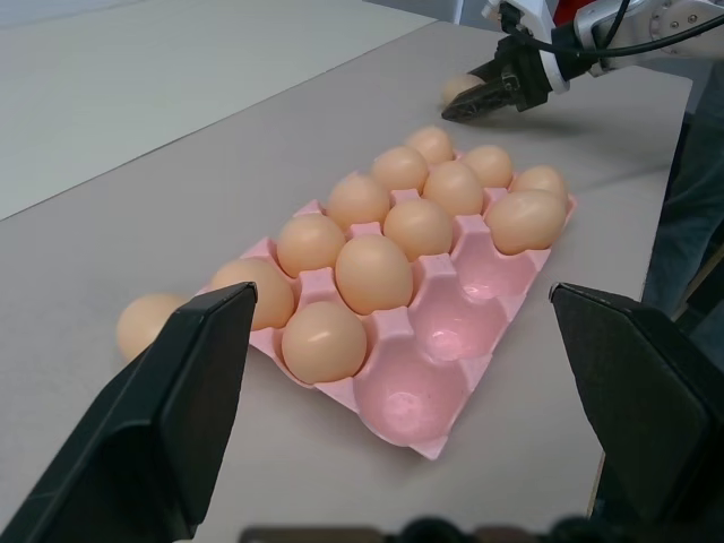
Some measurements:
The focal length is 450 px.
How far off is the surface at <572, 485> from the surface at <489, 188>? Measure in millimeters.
185 mm

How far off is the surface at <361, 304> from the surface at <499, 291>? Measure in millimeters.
89 mm

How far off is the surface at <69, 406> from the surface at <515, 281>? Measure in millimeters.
232 mm

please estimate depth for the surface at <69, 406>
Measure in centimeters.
20.0 cm

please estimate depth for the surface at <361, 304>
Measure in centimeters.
21.8 cm

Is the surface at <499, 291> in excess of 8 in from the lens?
yes

